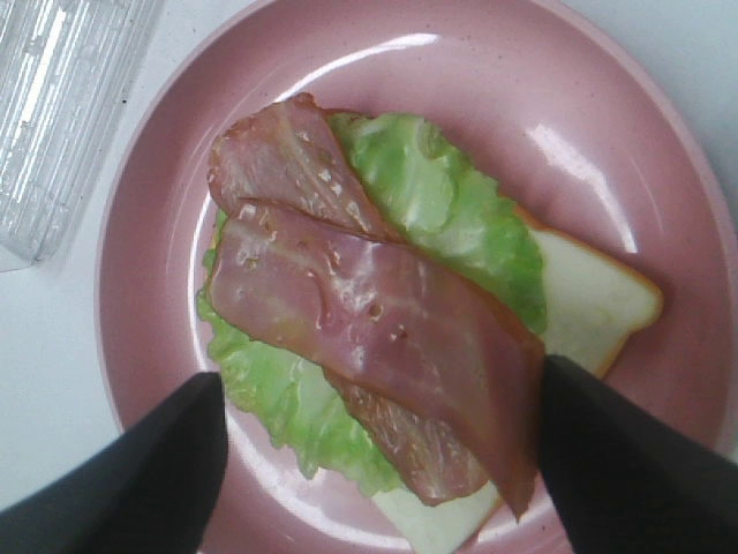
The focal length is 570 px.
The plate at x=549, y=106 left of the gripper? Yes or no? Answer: no
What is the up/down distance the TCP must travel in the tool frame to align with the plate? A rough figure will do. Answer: 52 millimeters up in the wrist view.
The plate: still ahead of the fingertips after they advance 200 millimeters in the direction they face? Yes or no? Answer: no
